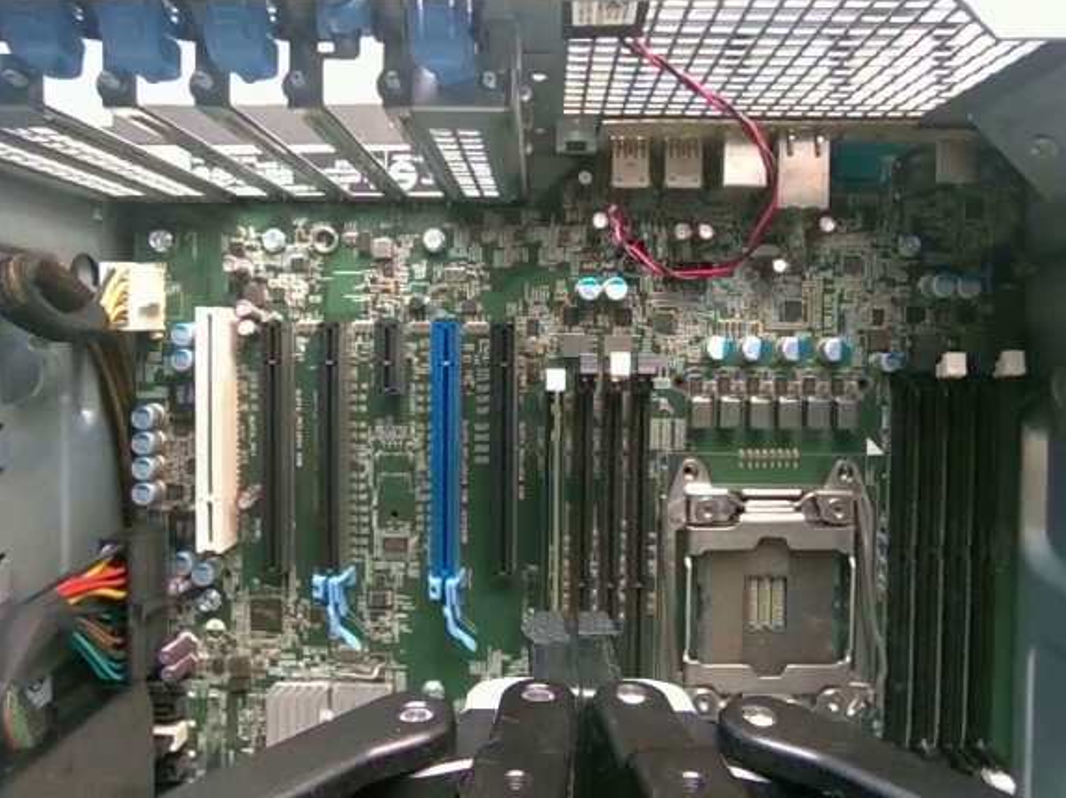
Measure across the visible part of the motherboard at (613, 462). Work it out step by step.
Real size ≈ 27.0 cm
Endpoints: (140, 493), (890, 445)
Size in pixels = sqrt((890 - 140)^2 + (493 - 445)^2) = 752 px
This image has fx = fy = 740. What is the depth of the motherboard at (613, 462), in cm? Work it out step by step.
Depth = focal length * real size / size in pixels = 740 * 27.0 / 752 = 26.6 cm
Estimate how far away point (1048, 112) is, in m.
0.187
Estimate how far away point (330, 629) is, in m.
0.267
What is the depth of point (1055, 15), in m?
0.127
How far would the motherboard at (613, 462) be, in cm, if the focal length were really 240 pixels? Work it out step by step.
Depth = focal length * real size / size in pixels = 240 * 27.0 / 752 = 8.6 cm
